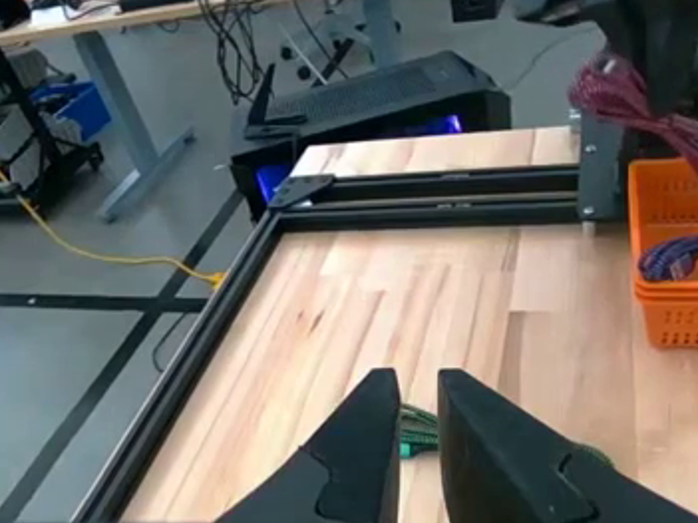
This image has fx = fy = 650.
Measured from the camera, the spot at pixel (x=32, y=291) is 2.55 m away.
Of the spot at pixel (x=86, y=374) and the spot at pixel (x=611, y=110), the shallower in depth is the spot at pixel (x=611, y=110).
The distance between the lens and the spot at pixel (x=168, y=128) is 3.56 m.
